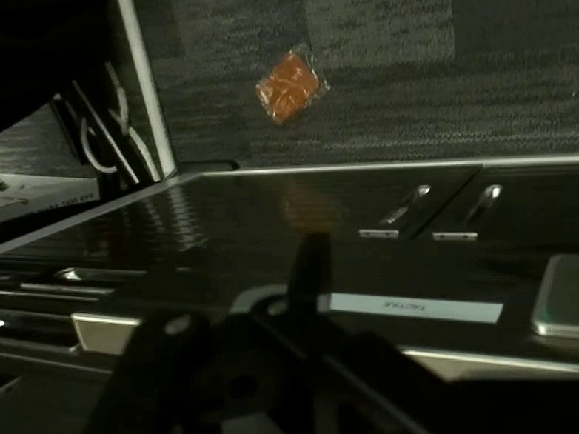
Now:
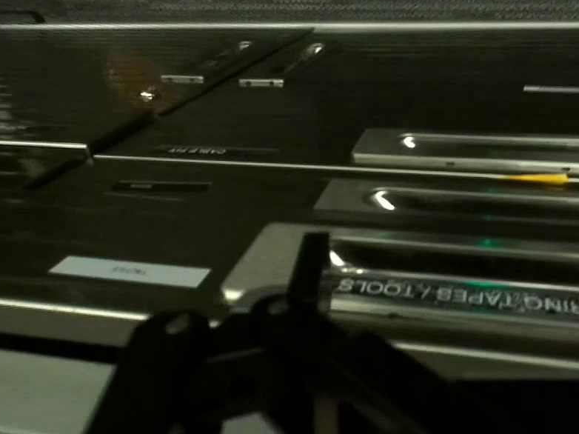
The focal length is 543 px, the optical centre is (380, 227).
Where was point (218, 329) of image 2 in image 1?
on the gripper
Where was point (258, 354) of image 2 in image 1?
on the gripper
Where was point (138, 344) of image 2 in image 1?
on the gripper
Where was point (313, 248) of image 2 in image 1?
on the gripper
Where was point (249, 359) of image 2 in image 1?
on the gripper
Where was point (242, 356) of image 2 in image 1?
on the gripper
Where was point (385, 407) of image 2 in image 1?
on the gripper
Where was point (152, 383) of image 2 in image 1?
on the gripper
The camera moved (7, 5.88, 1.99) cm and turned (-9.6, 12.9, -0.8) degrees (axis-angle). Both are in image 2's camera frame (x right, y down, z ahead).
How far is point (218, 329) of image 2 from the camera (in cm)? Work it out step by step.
In image 1: it moves with the camera, so can't triangulate
Depth ≈ 11.4 cm
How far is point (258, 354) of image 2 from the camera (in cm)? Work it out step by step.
In image 1: it moves with the camera, so can't triangulate
Depth ≈ 11.2 cm
